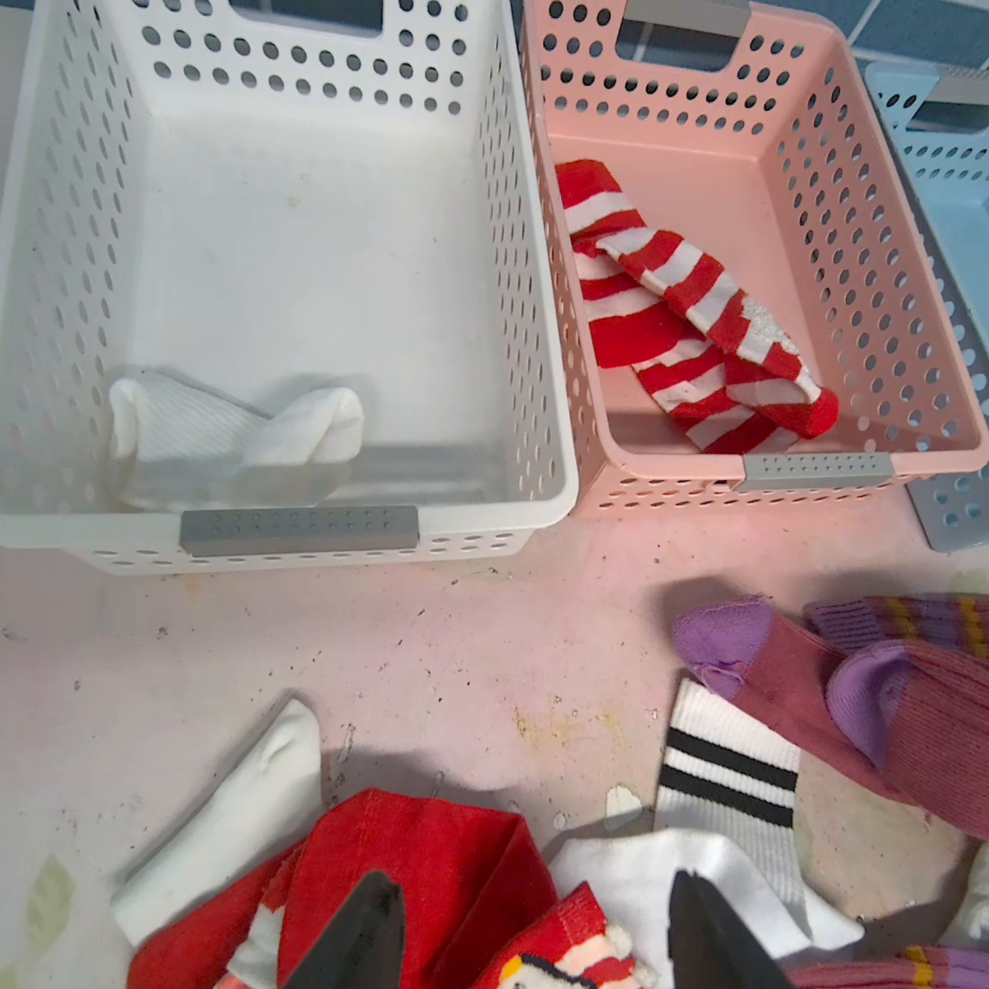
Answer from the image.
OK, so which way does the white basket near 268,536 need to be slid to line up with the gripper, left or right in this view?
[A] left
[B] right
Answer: [B]
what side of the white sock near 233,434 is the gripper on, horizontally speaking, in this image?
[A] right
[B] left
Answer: [A]
